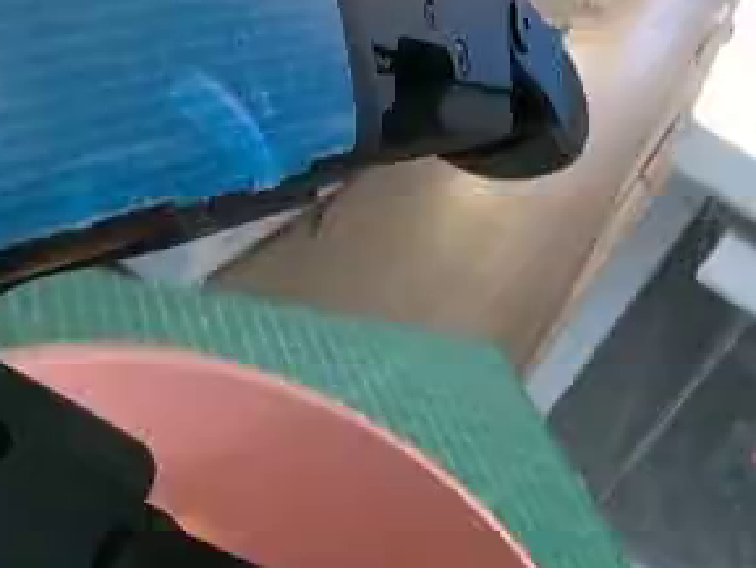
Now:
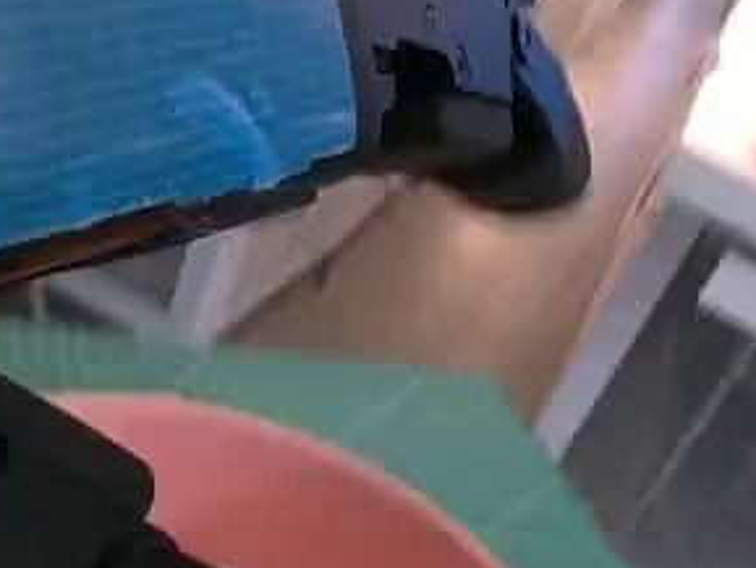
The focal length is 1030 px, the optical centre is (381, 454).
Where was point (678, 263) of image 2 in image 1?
[678, 234]
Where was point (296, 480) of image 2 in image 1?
[318, 441]
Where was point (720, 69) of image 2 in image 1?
[734, 38]
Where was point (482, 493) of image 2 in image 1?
[481, 458]
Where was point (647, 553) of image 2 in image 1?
[622, 521]
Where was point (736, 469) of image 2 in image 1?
[716, 445]
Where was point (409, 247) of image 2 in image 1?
[406, 198]
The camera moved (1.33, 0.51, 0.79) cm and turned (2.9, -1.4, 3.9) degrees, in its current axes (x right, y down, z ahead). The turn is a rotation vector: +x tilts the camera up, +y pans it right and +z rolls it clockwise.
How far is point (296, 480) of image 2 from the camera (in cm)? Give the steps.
Match in image 1: (318, 441)
Lens distortion: small
With the camera's turn undone = (318, 441) rotated by (-2.9, 1.4, -3.9) degrees = (344, 497)
Parallax in x = 344 - 296 = 48 px
Pixels from centre = 344 - 381 = -37 px
Depth = (focal length · move right - pixels from centre · move ahead) / parallax = (1030 · 1.33 - (-37) · 0.79) / 48 = (1369.9 - (-29.23)) / 48 = 1399.13 / 48 = 29.1 cm
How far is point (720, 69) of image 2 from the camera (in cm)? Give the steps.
Match in image 1: (734, 38)
Lens distortion: small
With the camera's turn undone = (734, 38) rotated by (-2.9, 1.4, -3.9) degrees = (728, 71)
Parallax in x = 728 - 720 = 8 px, too small to triangulate
Estimated depth ≈ 139.5 cm
